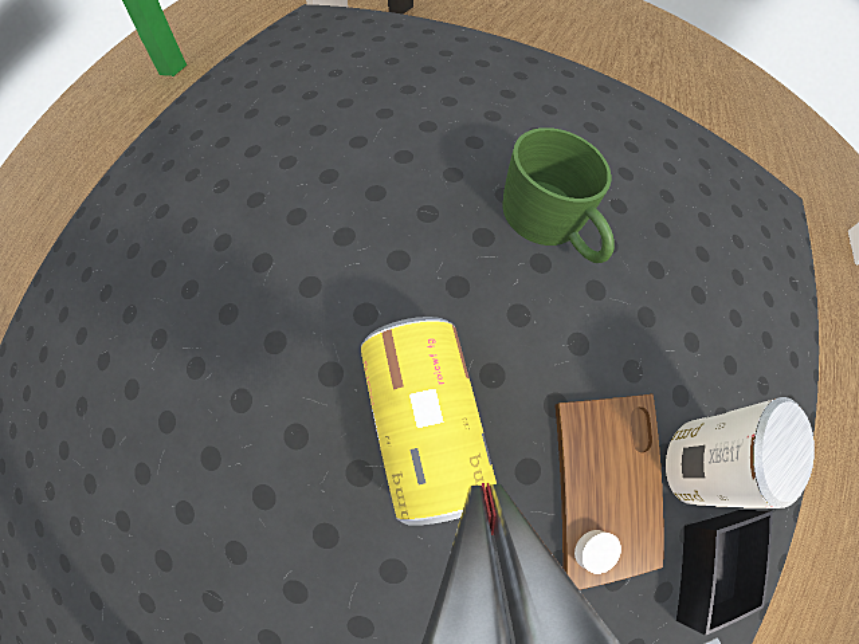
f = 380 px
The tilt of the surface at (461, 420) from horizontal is 34 degrees.
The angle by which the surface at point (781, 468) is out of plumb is 90 degrees.
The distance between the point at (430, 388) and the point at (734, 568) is 338 millimetres.
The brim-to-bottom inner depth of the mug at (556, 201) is 66 millimetres.
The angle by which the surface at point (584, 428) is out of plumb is 90 degrees.
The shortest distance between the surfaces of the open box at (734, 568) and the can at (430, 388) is 180 millimetres.
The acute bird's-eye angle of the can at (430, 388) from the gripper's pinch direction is 77 degrees.
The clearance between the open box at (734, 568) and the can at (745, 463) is 18 millimetres.
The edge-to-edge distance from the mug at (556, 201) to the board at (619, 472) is 109 millimetres.
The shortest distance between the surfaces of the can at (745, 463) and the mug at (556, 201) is 152 millimetres.
